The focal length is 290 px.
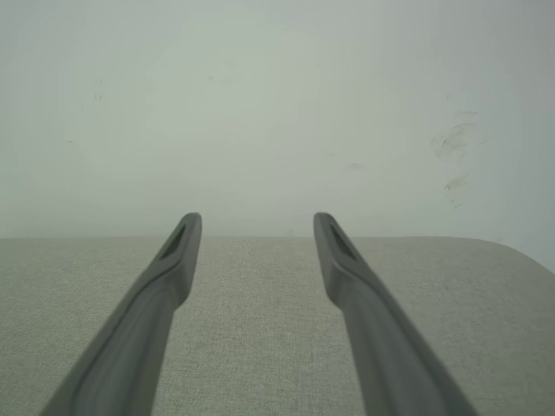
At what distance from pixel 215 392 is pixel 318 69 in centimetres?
54.1

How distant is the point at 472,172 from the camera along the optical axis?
0.607 meters

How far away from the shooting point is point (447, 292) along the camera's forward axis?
339 mm

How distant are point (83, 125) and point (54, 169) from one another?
6.00 inches

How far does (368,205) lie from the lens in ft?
2.127

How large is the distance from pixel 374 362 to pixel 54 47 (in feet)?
2.582

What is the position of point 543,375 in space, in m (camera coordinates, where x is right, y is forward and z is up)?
(0.224, 0.241, -0.141)

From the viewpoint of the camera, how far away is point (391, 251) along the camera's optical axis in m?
0.427

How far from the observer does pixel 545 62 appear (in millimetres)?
522

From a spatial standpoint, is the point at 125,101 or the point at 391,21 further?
the point at 125,101

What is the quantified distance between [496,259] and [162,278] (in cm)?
47.3

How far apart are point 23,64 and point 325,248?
815mm

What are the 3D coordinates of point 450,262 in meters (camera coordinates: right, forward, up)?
(0.234, 0.398, -0.074)

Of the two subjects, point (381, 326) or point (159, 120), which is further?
point (159, 120)

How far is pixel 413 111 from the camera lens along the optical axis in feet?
1.858

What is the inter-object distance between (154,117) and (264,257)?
40.9 cm

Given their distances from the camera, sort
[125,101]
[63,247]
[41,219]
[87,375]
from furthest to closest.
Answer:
[41,219]
[125,101]
[63,247]
[87,375]

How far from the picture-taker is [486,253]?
0.422 m

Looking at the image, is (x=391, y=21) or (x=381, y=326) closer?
(x=381, y=326)

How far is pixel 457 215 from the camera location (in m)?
0.647

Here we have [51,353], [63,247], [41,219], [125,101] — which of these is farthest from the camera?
[41,219]

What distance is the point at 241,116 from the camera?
0.583m

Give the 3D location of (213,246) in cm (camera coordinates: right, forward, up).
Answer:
(-10.5, 45.3, -6.2)
